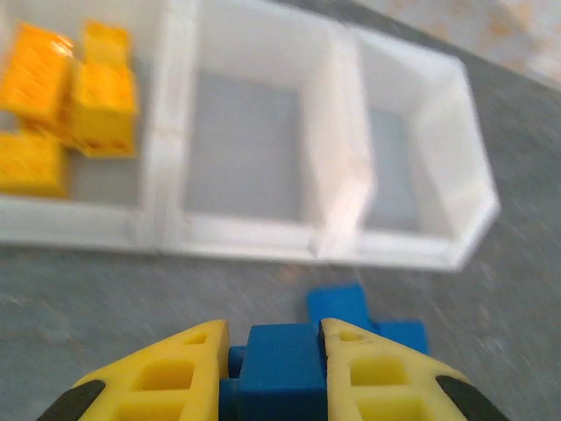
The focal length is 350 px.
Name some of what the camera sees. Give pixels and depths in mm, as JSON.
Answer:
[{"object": "blue brick", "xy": [280, 369], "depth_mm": 75}]

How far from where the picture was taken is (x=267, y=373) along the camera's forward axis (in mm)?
74

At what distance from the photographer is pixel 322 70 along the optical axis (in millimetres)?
275

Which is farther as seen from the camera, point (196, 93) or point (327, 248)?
point (196, 93)

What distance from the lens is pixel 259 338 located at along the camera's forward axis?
0.088m

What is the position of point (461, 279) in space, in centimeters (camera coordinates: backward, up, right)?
(-32.4, -6.4, 17.6)

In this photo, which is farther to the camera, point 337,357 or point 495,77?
point 495,77

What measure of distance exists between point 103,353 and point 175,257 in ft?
0.244

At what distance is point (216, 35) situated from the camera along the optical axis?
10.47 inches

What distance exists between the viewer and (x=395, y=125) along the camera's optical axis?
0.357m

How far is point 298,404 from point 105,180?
22.6 centimetres

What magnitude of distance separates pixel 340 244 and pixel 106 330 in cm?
16.5

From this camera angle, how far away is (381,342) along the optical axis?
7.7cm

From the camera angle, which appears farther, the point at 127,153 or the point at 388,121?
the point at 388,121

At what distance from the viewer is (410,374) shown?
0.219ft

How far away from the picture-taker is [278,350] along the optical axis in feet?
0.267

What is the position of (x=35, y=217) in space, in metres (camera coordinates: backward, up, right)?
(-0.190, -0.003, -0.134)

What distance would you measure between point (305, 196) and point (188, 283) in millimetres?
113
